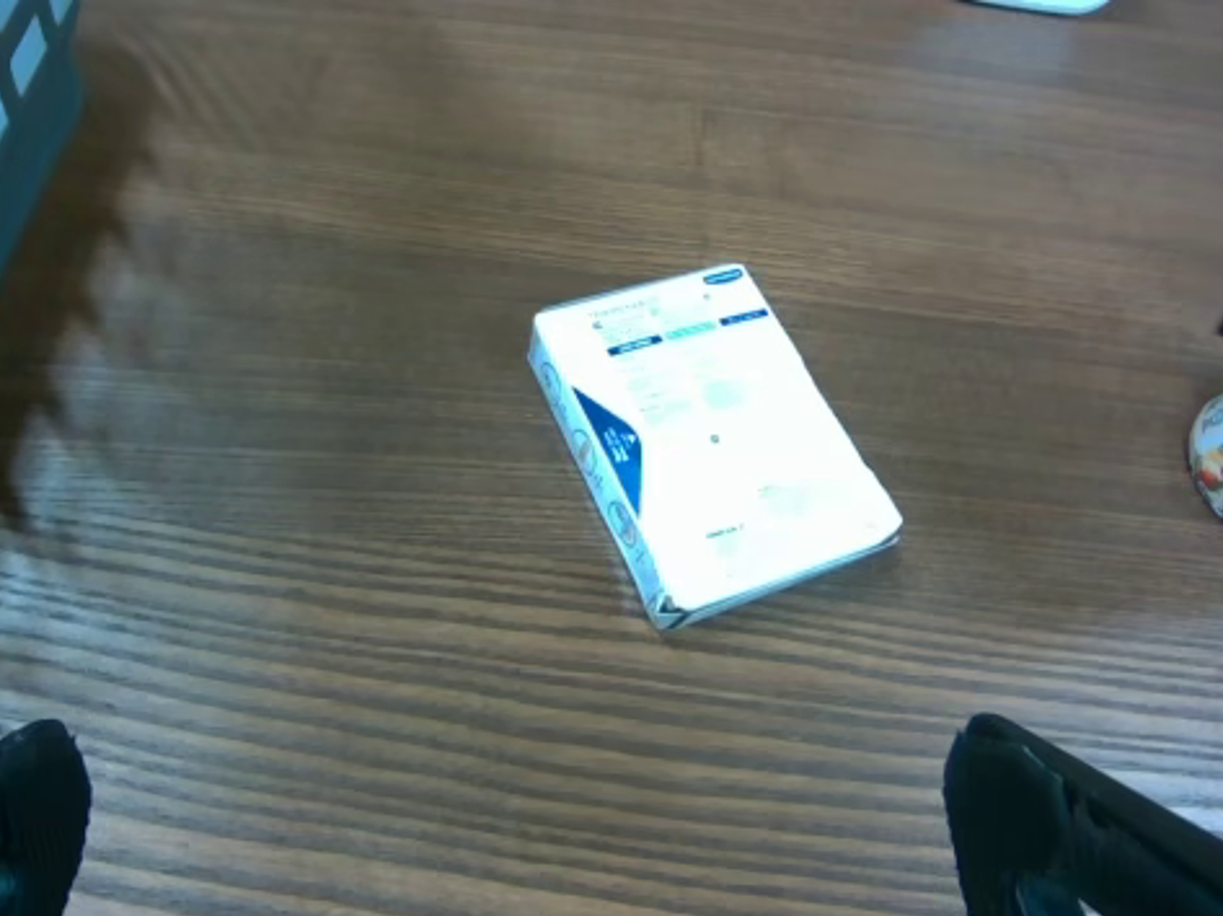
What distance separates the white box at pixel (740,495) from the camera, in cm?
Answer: 24.9
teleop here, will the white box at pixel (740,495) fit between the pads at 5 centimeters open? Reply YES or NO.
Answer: NO.
